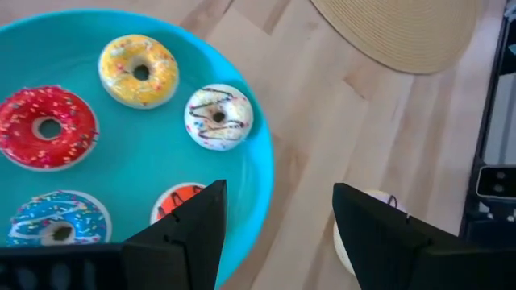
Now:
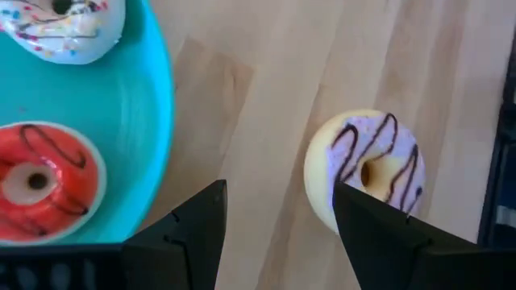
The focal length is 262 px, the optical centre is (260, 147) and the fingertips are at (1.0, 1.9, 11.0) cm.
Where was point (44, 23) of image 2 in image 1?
[213, 130]
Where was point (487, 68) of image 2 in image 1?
[458, 163]
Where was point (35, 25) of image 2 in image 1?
[209, 131]
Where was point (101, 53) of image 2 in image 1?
[235, 146]
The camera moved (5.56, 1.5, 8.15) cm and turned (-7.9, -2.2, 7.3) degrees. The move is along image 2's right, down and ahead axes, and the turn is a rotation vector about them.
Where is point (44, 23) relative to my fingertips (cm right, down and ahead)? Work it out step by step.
In image 1: (213, 130)
Lens distortion: small
Without the rotation = (213, 130) rotated by (7.9, 2.2, -7.3) degrees = (218, 99)
Disparity in x = 218 - 44 = 174 px
Pixels from centre = 218 - 260 = -42 px
Depth = (focal length × move right - pixels from centre × move ahead) / disparity = (262 × 5.56 - (-42) × 8.15) / 174 = (1456.72 - (-342.3)) / 174 = 1799.02 / 174 = 10.3 cm
Right of the camera = (x - centre x) × depth / focal length = (44 - 260) × 10.3 / 262 = -8.5 cm
Down from the camera = (y - centre y) × depth / focal length = (23 - 147) × 10.3 / 262 = -4.9 cm
From the fingertips = (right, down, depth) - fingertips = (-8.5, -4.9, 10.3) - (1.0, 1.9, 11.0) = (-9.5, -6.8, -0.7) cm
Is that point where the fingertips would close? no
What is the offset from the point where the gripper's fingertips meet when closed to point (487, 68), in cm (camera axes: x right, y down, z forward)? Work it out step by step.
In image 1: (458, 163)
Lens distortion: small
Without the rotation = (458, 163) rotated by (7.9, 2.2, -7.3) degrees = (474, 100)
Disparity in y = 100 - 68 = 32 px
Pixels from centre = 100 - 147 = -47 px
Depth = (focal length × move down - pixels from centre × move ahead) / disparity = (262 × 1.5 - (-47) × 8.15) / 32 = (393 - (-383.05)) / 32 = 776.05 / 32 = 24.3 cm
Right of the camera ≈ 21.4 cm
Down from the camera ≈ -7.5 cm
From the fingertips = (right, down, depth) - fingertips = (21.4, -7.5, 24.3) - (1.0, 1.9, 11.0) = (20.4, -9.4, 13.3) cm
Is that point where the fingertips would close? no
